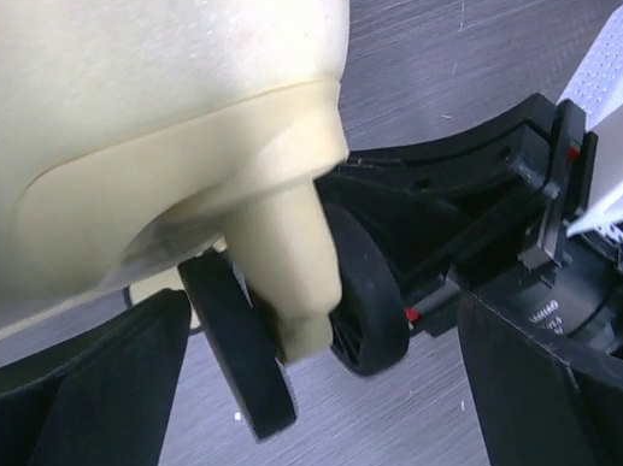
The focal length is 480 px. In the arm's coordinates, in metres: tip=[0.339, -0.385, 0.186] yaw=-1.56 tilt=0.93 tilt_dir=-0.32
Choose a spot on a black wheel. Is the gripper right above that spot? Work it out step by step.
Black wheel: pixel (369, 302)
Where the gripper would land: (220, 270)
Gap right in the image ≈ 0.003 m
Gap up in the image ≈ 0.003 m
Image right, in the arm's axes = (cos(yaw), sin(yaw)) = (cos(-1.56), sin(-1.56)) = (0.011, -1.000)
Image up, in the arm's axes = (-sin(yaw), cos(yaw)) = (1.000, 0.011)
Move = gap right * image right + gap up * image up = 0.003 * (0.011, -1.000) + 0.003 * (1.000, 0.011) = (0.003, -0.003) m
Goal = tip + move = (0.339, -0.385) + (0.003, -0.003) = (0.342, -0.388) m
Distance to move = sqrt(0.003^2 + (-0.003)^2) = 0.004 m
Lined up (within 0.02 m)? 0.004 < 0.02, so yes
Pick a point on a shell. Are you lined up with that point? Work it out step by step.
Shell: pixel (128, 86)
Where the gripper would land: (220, 270)
Gap right in the image ≈ -0.057 m
Gap up in the image ≈ 0.044 m
Image right, in the arm's axes = (cos(yaw), sin(yaw)) = (cos(-1.56), sin(-1.56)) = (0.011, -1.000)
Image up, in the arm's axes = (-sin(yaw), cos(yaw)) = (1.000, 0.011)
Move = gap right * image right + gap up * image up = -0.057 * (0.011, -1.000) + 0.044 * (1.000, 0.011) = (0.043, 0.057) m
Goal = tip + move = (0.339, -0.385) + (0.043, 0.057) = (0.382, -0.328) m
Distance to move = sqrt(0.043^2 + 0.057^2) = 0.071 m
Lined up (within 0.02 m)? 0.071 >= 0.02, so no
